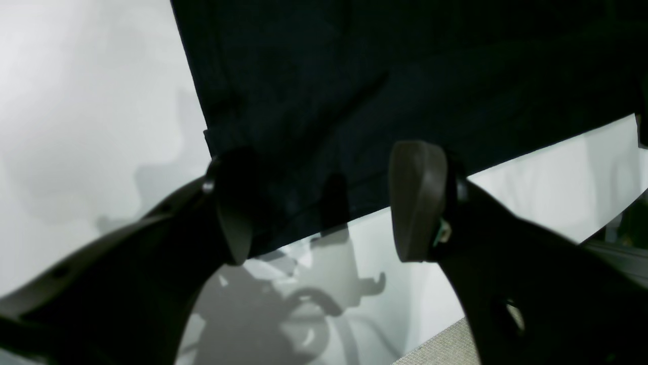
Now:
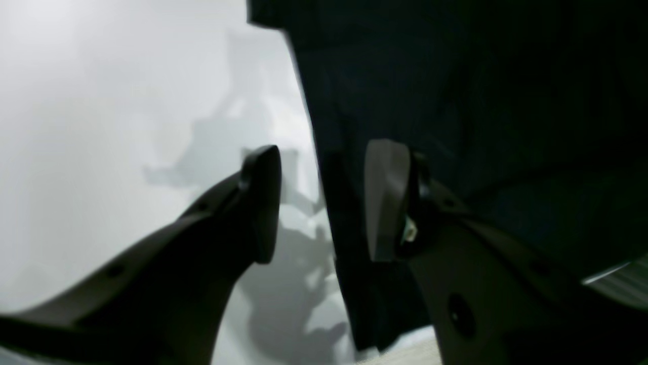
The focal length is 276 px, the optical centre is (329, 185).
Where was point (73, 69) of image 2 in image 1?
out of view
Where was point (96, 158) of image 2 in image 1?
out of view
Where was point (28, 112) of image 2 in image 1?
out of view
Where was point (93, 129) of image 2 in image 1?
out of view
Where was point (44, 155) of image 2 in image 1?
out of view
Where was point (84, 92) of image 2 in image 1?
out of view
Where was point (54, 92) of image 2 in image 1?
out of view
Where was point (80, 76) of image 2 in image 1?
out of view
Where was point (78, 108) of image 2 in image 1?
out of view
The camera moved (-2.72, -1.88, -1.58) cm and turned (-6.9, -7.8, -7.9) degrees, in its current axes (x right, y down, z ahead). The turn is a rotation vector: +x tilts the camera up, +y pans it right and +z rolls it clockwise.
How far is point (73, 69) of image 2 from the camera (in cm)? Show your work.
In image 1: out of view, so can't triangulate
Depth by eye: about 19.2 cm
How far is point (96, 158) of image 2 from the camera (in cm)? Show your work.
In image 1: out of view, so can't triangulate
Depth by eye: about 20.5 cm
